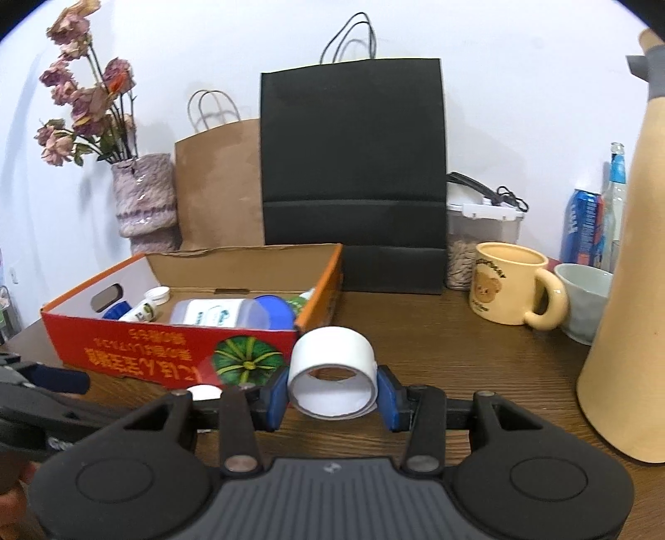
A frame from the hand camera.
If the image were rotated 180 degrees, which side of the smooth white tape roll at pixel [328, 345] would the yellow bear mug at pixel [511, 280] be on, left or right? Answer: left
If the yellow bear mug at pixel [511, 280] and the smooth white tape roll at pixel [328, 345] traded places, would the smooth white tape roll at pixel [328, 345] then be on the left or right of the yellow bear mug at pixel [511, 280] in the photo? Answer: right
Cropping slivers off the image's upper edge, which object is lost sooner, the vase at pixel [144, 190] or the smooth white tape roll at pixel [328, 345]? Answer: the vase
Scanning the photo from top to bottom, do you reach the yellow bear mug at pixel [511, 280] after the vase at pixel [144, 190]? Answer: yes
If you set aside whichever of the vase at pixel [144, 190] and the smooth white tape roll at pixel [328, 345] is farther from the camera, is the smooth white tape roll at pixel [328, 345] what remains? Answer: yes
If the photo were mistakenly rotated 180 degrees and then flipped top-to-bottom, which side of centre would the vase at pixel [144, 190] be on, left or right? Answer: right
